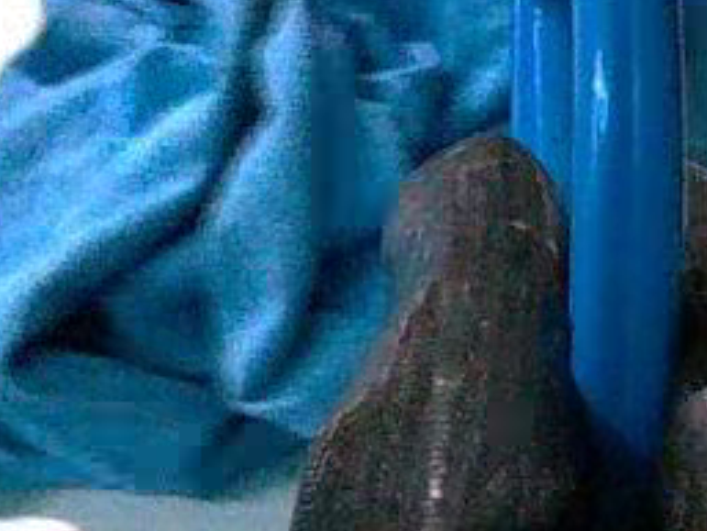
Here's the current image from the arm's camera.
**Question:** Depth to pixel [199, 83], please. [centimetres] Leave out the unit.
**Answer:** 21.7

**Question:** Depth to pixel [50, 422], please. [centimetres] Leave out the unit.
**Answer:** 19.0

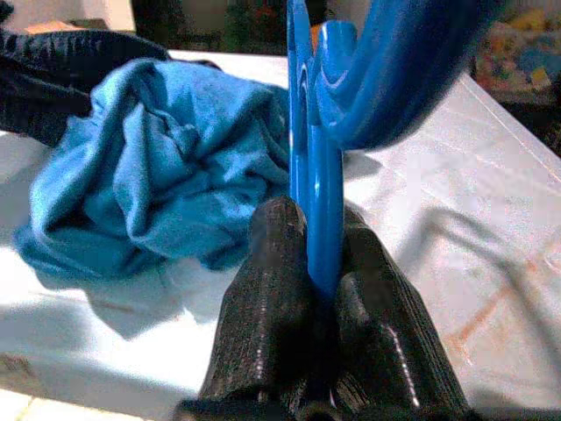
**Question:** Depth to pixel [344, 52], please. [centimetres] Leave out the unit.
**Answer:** 6.8

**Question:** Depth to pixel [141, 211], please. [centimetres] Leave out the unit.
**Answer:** 17.1

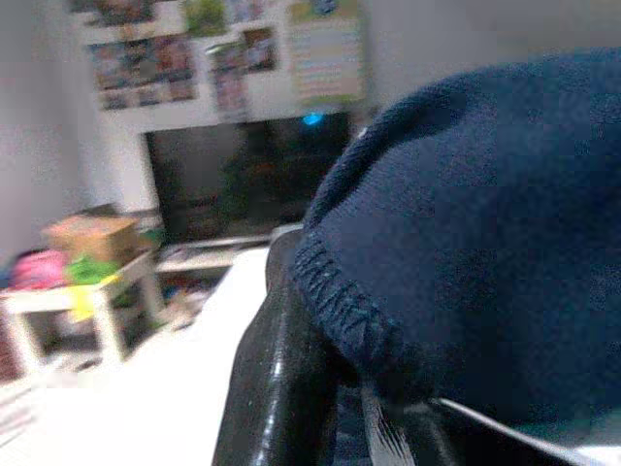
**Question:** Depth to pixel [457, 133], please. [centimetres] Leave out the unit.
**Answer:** 6.5

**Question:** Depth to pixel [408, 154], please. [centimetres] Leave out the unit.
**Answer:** 6.5

